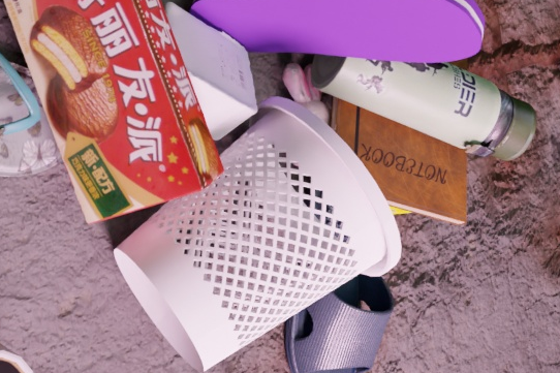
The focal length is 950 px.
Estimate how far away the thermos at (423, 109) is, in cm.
95.3
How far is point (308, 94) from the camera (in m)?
0.957
